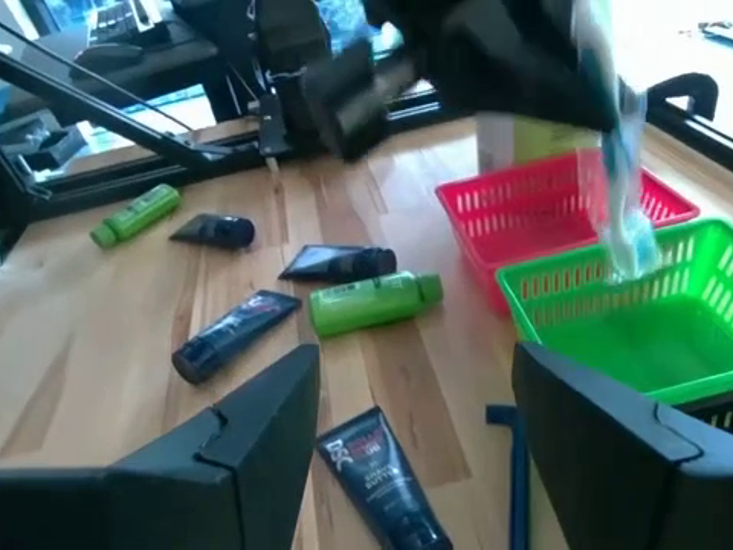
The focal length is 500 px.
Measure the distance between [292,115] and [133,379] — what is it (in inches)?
14.15

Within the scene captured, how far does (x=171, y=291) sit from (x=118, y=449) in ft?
0.518

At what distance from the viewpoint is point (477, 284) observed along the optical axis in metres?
0.380

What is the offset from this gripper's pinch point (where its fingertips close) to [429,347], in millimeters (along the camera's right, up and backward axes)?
(30, -31, -230)

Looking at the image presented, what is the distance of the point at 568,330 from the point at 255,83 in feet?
2.470

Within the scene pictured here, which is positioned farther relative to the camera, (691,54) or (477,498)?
(691,54)

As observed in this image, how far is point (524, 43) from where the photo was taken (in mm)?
200

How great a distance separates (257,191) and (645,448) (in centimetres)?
53.4

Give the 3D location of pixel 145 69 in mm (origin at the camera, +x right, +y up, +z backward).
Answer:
(-369, 344, -836)

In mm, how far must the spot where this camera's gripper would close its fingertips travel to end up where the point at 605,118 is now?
148

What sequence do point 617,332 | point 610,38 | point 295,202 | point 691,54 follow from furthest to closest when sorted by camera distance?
point 691,54, point 295,202, point 617,332, point 610,38

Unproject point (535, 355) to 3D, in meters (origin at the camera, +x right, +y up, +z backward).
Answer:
(0.033, -0.016, -0.096)

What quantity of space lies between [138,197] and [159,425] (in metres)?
0.305

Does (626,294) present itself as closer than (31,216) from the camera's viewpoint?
Yes

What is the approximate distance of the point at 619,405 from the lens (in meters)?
0.073

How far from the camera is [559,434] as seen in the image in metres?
0.084

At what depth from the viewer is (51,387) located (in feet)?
1.231

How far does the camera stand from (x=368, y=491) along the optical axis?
0.815ft

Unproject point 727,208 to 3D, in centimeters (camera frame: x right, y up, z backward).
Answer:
(29.7, 5.5, -39.8)

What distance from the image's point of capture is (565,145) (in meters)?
0.393

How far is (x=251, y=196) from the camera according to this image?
1.822ft

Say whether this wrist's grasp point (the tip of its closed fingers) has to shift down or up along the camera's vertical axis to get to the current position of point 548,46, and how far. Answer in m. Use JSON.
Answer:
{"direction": "up", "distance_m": 0.112}

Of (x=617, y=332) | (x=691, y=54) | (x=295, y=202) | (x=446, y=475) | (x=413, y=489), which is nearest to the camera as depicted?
(x=413, y=489)

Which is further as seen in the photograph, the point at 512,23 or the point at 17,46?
the point at 17,46

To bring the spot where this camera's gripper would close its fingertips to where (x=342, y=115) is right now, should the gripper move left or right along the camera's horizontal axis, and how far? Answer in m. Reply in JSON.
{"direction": "left", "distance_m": 0.023}

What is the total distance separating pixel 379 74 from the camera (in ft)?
0.703

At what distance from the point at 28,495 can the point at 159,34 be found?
3.459 ft
